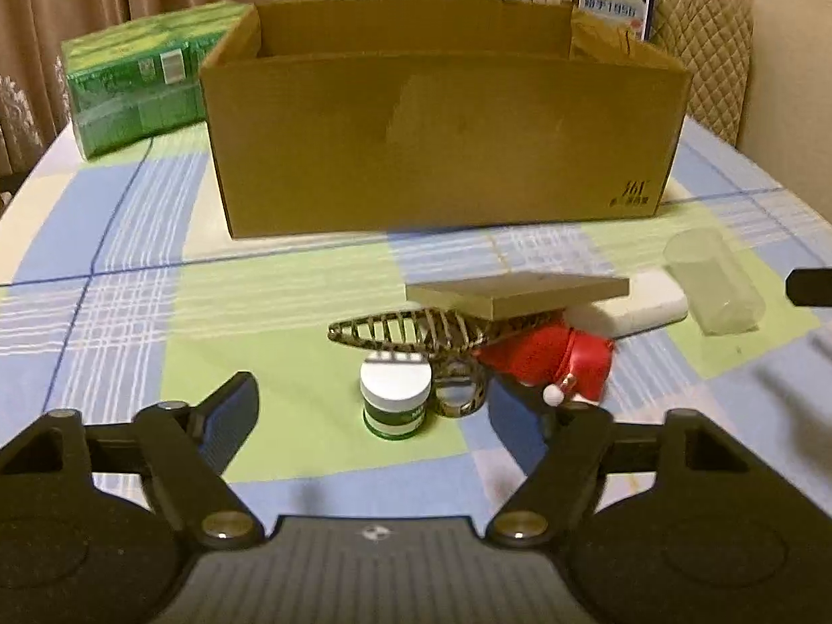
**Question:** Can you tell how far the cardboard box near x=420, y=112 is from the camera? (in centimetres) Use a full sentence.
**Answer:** From where the picture was taken, the cardboard box near x=420, y=112 is about 29.7 centimeters away.

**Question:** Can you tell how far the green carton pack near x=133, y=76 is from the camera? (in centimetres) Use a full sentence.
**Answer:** From where the picture was taken, the green carton pack near x=133, y=76 is about 43.8 centimeters away.

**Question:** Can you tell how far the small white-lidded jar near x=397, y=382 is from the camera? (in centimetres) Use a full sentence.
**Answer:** From where the picture was taken, the small white-lidded jar near x=397, y=382 is about 21.0 centimeters away.

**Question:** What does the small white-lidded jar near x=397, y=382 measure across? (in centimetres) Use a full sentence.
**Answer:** The estimated width of the small white-lidded jar near x=397, y=382 is 2.9 centimeters.

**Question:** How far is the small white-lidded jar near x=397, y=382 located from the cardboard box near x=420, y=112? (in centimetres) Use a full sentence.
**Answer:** The 3D distance between the small white-lidded jar near x=397, y=382 and the cardboard box near x=420, y=112 comes to 16.7 centimeters.

